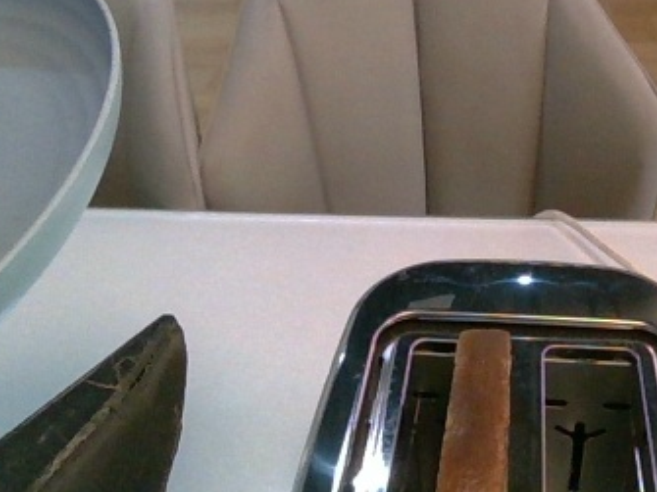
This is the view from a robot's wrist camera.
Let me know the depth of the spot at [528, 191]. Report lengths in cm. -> 88.0 cm
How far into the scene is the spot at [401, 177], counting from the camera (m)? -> 0.893 m
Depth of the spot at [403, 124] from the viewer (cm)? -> 87.1 cm
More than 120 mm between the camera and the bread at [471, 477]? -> yes
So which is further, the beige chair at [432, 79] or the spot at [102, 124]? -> the beige chair at [432, 79]
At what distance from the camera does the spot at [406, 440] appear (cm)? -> 30.1 cm
